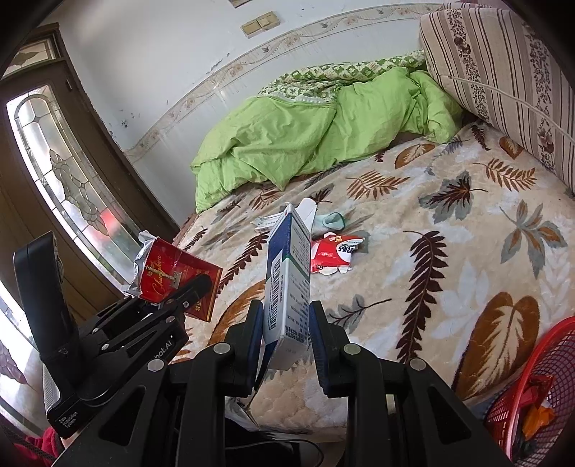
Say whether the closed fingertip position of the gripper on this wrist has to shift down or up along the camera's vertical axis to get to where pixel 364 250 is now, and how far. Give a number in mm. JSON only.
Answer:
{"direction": "up", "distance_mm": 33}

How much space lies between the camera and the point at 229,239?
1.964 feet

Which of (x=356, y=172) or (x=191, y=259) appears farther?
(x=356, y=172)

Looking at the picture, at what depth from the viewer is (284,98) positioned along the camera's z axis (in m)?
0.67

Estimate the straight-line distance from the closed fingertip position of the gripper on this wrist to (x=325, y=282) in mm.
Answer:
221

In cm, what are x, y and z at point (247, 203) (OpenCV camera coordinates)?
(-12.5, -15.5, 74.7)

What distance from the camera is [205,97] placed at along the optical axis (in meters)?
0.86

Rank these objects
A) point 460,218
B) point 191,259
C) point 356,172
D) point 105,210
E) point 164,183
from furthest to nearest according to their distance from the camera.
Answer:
point 164,183, point 105,210, point 356,172, point 460,218, point 191,259

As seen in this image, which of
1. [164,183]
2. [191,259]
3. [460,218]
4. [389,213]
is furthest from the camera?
[164,183]

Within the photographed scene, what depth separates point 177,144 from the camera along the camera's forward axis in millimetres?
1033

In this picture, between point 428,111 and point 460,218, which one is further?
point 428,111

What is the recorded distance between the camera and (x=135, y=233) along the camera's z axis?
39.84 inches

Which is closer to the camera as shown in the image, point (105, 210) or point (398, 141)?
point (398, 141)

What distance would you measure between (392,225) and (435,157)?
0.961ft

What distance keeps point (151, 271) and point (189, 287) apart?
0.03 meters

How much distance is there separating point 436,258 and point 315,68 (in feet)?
2.79

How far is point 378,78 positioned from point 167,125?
1.06 meters

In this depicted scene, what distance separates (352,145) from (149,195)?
1.14m

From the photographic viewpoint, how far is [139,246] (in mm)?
1019

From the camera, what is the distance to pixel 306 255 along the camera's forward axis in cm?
13.4

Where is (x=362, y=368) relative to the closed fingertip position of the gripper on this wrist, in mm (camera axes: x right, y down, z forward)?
(26, 5, -64)

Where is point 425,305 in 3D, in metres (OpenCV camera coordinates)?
(0.171, 0.069, 0.220)

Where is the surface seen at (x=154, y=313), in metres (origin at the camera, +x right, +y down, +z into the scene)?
(-0.090, 0.046, 0.130)

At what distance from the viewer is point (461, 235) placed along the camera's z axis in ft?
0.84

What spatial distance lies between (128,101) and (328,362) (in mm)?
1519

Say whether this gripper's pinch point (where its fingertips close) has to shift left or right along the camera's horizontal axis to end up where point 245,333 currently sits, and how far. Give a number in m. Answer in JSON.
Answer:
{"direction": "left", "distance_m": 0.018}

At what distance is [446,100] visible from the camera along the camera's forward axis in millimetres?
419
